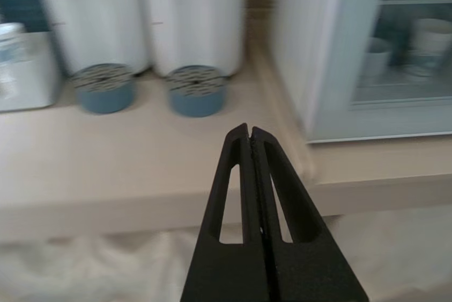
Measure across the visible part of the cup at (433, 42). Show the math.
Physical size: about 10.9 cm
Opposite edges: (426, 78), (438, 19)
Size in pixels = sqrt((438 - 426)^2 + (78 - 19)^2) = 60 px
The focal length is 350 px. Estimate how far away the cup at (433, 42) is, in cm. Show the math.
Distance from the camera = focal length * physical size / size in pixels = 350 * 10.9 / 60 = 63.6 cm
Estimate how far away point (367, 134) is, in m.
0.615
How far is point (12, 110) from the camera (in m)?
0.704
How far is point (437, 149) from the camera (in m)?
0.624
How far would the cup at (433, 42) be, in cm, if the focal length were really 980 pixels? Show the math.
Distance from the camera = focal length * physical size / size in pixels = 980 * 10.9 / 60 = 178.0 cm
